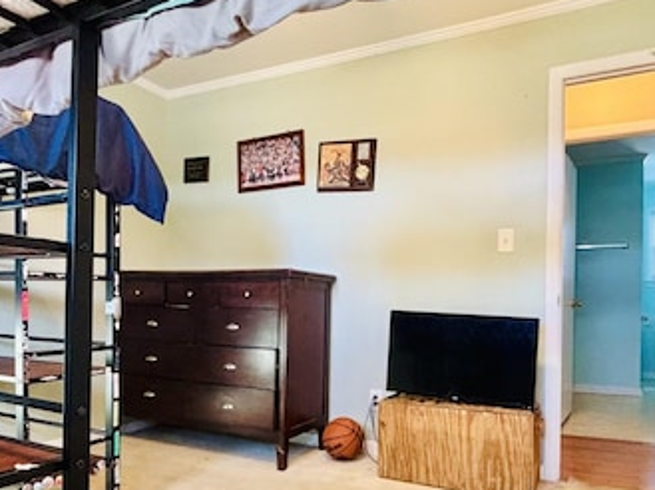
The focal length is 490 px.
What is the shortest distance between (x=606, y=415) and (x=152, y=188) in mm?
3998

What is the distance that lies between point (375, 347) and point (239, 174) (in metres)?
1.59

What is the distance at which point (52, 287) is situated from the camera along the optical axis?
2.95 metres

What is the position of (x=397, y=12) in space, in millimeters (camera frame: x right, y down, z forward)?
(386, -1235, 2917)

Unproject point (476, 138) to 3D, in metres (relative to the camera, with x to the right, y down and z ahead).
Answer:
(0.85, -0.57, 2.90)

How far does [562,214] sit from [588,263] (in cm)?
304

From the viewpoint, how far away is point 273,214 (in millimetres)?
3478

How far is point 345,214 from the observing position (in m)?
3.22

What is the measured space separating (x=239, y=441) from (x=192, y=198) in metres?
1.83

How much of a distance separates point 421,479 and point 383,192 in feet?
5.52

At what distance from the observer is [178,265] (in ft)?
12.5

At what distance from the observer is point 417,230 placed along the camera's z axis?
2.98m

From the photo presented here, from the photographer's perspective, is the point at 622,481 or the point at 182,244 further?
the point at 182,244

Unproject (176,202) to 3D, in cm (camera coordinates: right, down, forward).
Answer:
(-115, -29, 388)

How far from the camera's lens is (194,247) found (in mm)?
3757

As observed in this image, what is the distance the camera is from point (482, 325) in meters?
2.54

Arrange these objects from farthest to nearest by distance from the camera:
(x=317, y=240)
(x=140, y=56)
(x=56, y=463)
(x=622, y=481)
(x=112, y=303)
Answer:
(x=317, y=240)
(x=622, y=481)
(x=112, y=303)
(x=140, y=56)
(x=56, y=463)

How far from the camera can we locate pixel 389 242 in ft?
10.0

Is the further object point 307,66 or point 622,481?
point 307,66

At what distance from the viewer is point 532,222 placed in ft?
8.76

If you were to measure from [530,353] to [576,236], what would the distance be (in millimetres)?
3316

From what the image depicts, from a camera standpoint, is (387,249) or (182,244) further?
(182,244)

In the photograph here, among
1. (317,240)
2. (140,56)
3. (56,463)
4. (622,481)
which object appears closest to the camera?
(56,463)
